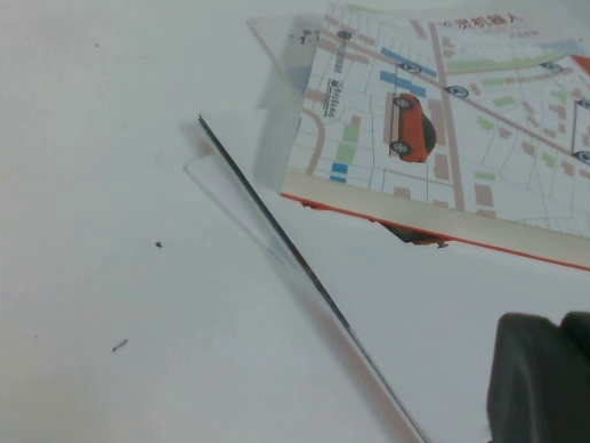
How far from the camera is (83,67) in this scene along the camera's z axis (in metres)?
0.401

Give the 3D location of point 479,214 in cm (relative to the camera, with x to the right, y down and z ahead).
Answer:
(8.8, -0.4, 33.1)

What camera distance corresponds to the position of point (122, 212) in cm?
32.7

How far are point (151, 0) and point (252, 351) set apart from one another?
275mm

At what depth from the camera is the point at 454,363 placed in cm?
27.9

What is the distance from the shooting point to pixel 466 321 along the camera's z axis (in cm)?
29.7

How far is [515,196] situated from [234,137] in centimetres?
14.6

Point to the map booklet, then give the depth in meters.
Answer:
(465, 154), 0.365 meters

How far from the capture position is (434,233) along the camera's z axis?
33.3 cm

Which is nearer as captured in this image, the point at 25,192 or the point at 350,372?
the point at 350,372

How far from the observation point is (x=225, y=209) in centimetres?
33.4

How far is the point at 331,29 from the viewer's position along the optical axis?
0.433 meters

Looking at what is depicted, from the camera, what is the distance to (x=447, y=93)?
40.8cm

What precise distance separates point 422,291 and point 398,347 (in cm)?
3.4

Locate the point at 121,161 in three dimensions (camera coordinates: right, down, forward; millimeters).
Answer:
(-87, -30, 350)

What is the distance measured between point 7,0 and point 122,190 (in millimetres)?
186

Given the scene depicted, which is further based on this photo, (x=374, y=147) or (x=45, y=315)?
(x=374, y=147)
